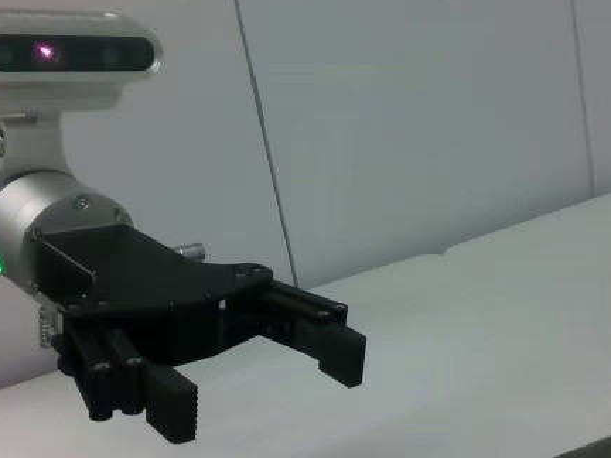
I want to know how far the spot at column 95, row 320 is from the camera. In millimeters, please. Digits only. 353
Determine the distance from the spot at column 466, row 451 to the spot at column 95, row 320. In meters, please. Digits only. 0.276
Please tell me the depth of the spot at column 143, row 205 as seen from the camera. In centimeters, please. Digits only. 84.9
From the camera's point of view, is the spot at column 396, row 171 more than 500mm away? Yes
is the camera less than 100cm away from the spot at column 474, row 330 Yes
